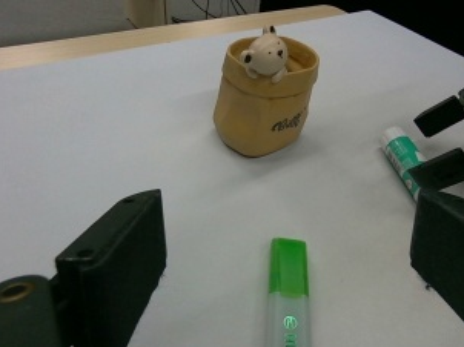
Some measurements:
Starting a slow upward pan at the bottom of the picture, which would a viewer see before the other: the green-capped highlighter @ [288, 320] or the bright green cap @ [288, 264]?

the green-capped highlighter

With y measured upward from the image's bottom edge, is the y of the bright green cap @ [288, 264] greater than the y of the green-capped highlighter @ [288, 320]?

yes

